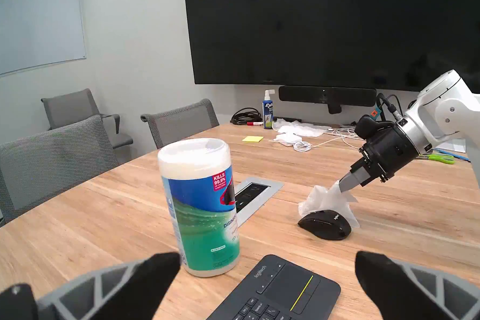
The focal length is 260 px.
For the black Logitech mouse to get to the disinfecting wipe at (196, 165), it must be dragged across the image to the left.
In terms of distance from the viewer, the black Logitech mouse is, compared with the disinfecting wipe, farther.
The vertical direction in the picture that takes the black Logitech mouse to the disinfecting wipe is up.
